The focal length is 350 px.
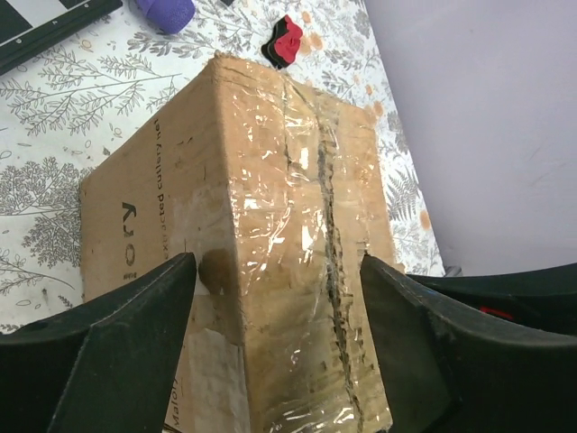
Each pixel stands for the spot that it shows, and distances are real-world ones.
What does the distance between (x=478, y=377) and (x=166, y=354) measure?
90 millimetres

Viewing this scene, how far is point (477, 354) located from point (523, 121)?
0.700 m

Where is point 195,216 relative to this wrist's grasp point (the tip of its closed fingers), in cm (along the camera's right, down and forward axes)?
(-3.6, -1.9, 0.6)

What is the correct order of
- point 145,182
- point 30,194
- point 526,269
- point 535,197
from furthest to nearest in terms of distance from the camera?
point 526,269 > point 535,197 > point 30,194 > point 145,182

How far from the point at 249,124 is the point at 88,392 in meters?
0.111

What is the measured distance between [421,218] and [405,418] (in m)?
0.649

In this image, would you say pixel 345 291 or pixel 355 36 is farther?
pixel 355 36

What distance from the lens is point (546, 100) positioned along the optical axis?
0.583 m

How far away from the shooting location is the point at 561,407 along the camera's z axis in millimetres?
49

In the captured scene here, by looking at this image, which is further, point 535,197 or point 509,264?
point 509,264

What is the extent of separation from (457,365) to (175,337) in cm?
9.1

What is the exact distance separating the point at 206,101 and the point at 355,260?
0.332 ft

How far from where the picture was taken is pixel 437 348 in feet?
0.256

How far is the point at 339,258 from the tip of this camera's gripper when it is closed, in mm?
34

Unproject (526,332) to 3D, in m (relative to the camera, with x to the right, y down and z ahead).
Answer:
(0.050, 0.023, 0.071)

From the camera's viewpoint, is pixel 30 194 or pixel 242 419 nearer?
pixel 242 419

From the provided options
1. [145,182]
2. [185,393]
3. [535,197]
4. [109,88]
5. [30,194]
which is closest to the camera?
[185,393]

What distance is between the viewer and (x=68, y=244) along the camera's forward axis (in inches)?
11.03

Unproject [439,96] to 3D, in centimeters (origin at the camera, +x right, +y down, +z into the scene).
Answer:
(31.1, -24.2, 69.1)

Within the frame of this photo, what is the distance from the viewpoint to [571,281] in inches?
7.56

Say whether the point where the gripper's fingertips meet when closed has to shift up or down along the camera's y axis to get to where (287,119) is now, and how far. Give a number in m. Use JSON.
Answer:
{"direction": "up", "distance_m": 0.064}

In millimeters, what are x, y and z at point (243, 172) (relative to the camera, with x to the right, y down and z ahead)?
(-15, -19, 142)

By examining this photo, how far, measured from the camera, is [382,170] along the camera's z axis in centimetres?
62.7

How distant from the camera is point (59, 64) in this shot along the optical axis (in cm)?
29.9

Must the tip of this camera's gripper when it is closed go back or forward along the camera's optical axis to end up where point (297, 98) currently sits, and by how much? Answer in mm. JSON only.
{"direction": "forward", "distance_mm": 20}

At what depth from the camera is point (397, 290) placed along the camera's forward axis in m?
0.105

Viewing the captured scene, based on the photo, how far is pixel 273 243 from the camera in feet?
0.473
